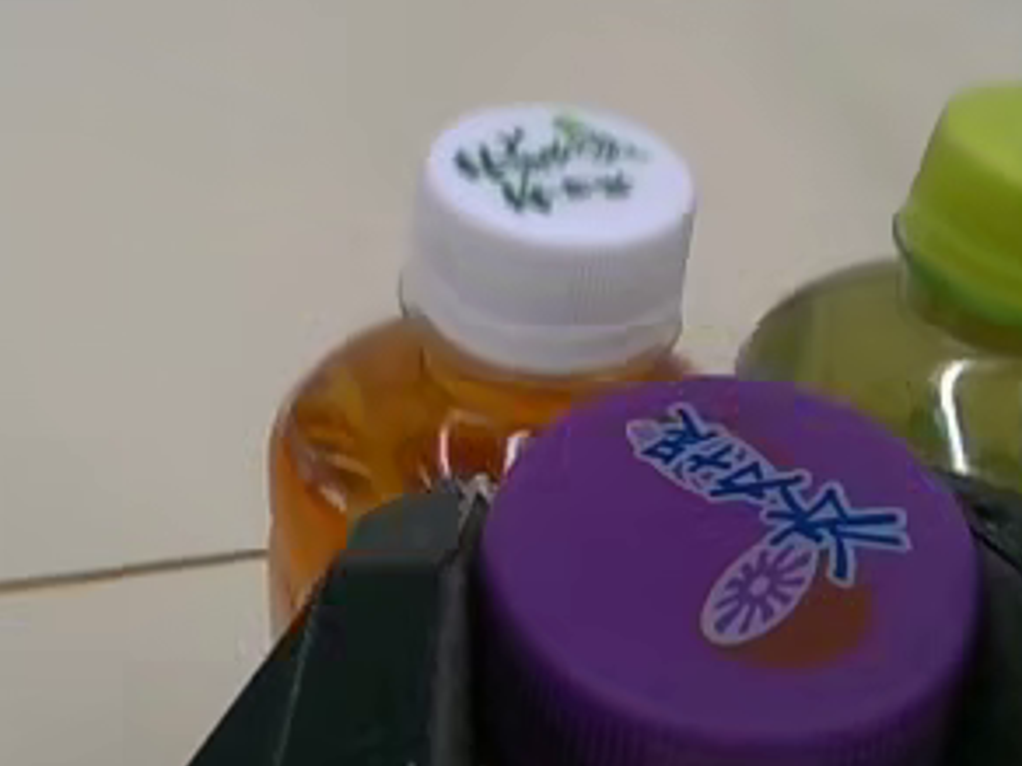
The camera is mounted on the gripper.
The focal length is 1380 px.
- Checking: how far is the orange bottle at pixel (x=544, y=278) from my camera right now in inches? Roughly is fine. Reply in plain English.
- Approximately 5 inches.
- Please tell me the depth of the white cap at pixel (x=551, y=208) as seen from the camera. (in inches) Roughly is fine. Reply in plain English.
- The camera is 5 inches from the white cap at pixel (x=551, y=208).
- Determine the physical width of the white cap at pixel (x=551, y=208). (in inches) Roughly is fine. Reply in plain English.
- About 1 inch, judging by the image.
